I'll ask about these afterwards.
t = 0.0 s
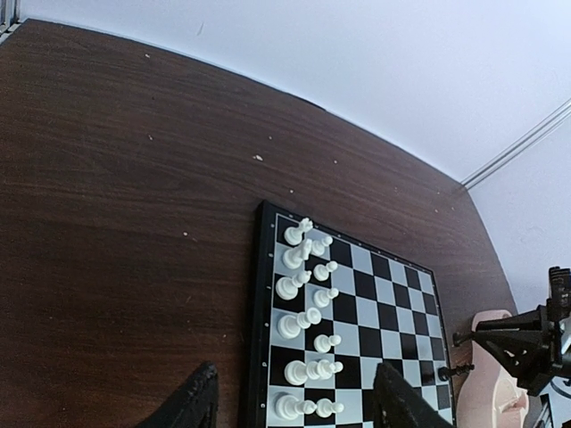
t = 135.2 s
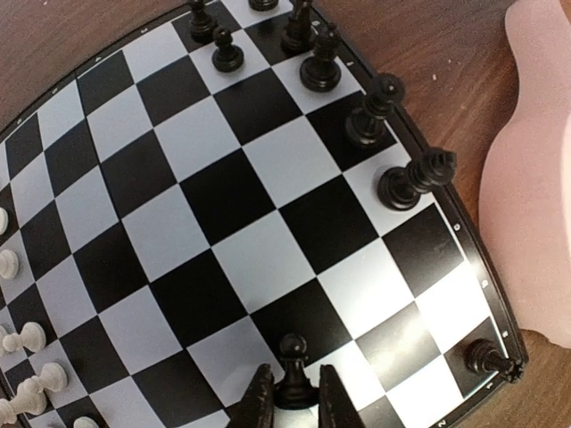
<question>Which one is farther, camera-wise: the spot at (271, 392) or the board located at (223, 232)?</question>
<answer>the board located at (223, 232)</answer>
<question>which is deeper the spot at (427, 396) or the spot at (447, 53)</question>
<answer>the spot at (447, 53)</answer>
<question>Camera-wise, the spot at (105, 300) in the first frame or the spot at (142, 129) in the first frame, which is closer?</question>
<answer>the spot at (105, 300) in the first frame</answer>
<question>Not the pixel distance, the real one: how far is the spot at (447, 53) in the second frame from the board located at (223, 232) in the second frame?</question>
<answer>around 7.0 in</answer>
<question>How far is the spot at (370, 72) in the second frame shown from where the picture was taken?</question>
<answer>around 5.2 in</answer>
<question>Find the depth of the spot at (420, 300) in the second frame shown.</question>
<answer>around 4.8 in</answer>
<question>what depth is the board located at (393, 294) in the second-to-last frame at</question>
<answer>around 13.0 in</answer>
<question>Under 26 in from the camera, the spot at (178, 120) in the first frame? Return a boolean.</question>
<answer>true</answer>
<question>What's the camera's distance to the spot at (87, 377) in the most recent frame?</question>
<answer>around 4.3 in</answer>
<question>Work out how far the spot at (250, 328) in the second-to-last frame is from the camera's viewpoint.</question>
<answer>around 8.8 in</answer>
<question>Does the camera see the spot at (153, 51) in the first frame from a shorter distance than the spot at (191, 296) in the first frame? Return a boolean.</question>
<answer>false</answer>
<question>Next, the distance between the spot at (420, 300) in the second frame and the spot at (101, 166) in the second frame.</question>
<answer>around 6.3 in</answer>
